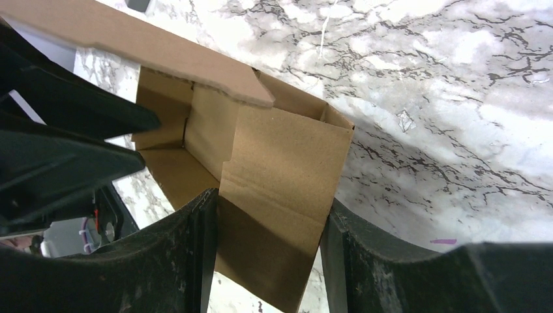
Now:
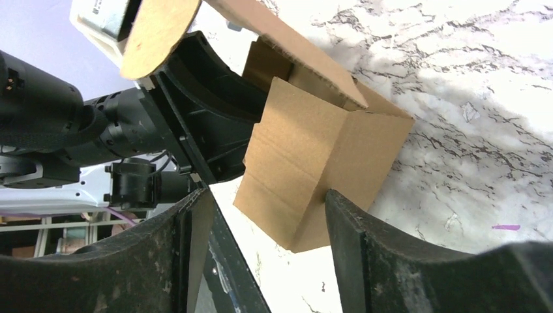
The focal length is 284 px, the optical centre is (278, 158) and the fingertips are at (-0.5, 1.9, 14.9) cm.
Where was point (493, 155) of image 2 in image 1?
[430, 168]
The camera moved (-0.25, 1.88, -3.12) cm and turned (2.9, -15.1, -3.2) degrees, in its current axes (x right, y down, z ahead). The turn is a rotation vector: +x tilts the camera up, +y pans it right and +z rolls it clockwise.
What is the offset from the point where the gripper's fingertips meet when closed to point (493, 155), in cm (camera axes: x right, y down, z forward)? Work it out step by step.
Match in image 1: (430, 168)
Lens distortion: small
With the camera's turn undone = (430, 168) rotated by (-2.9, 15.1, 3.2) degrees = (545, 199)
Shift in x = 545 - 493 = 52 px
Pixels from centre = 545 - 278 = 267 px
Depth = (focal length * move right - pixels from centre * move ahead) / shift = (284 * (-0.25) - 267 * (-3.12)) / 52 = (-71 - (-833.04)) / 52 = 762.04 / 52 = 14.7 cm
Right of the camera ≈ 11.3 cm
Down from the camera ≈ -0.1 cm
From the fingertips = (right, down, depth) - fingertips = (11.3, -0.1, 14.7) - (-0.5, 1.9, 14.9) = (11.8, -2.0, -0.2) cm
Between the fingers? no
